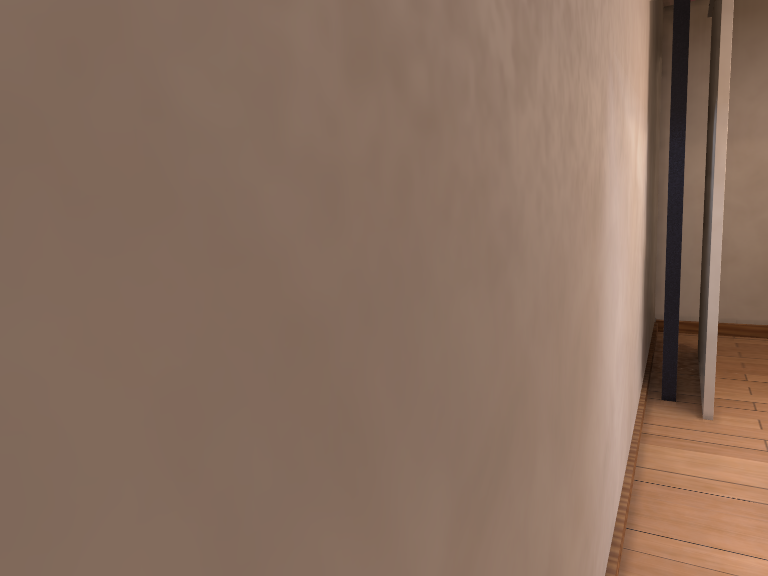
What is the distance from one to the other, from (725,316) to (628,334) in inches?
113.92

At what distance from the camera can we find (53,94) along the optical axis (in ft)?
0.60

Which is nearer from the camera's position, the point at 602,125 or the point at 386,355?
the point at 386,355

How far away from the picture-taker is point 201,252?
240mm

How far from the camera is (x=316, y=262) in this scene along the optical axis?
316 mm

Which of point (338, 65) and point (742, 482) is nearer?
point (338, 65)

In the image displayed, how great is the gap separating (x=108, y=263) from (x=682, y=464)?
2958 mm

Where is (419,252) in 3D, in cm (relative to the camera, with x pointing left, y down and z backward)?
(-2.9, -2.9, -44.1)

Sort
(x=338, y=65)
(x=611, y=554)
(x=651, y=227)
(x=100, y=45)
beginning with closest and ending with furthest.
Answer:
1. (x=100, y=45)
2. (x=338, y=65)
3. (x=611, y=554)
4. (x=651, y=227)

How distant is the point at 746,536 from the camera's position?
2048mm

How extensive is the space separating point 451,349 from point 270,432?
257 millimetres

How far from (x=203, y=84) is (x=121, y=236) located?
80mm

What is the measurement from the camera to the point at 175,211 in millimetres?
227

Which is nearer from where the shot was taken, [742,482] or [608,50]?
[608,50]

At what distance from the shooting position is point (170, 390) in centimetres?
22.8

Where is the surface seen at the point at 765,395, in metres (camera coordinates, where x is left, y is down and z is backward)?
(-2.338, 0.659, -3.294)

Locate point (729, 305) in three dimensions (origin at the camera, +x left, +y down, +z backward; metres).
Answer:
(-2.910, 0.147, -4.527)

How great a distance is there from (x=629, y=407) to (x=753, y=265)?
276.3 cm

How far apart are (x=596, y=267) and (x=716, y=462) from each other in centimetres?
183.1

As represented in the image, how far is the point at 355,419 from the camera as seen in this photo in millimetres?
361

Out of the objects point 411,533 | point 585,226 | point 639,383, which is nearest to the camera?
point 411,533

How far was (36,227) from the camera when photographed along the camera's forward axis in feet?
0.59

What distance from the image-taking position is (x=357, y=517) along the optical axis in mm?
367
